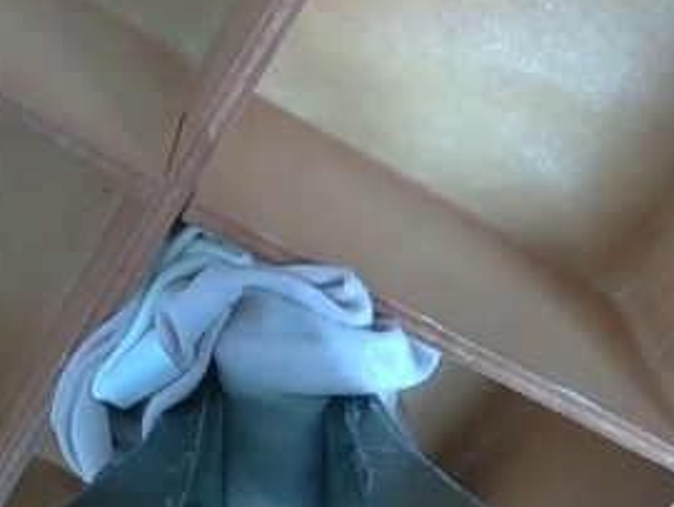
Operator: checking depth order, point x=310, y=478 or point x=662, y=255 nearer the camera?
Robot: Point x=310, y=478
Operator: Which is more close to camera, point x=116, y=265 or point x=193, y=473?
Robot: Point x=193, y=473
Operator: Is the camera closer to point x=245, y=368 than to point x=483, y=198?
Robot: Yes
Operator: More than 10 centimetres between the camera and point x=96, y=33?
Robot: Yes
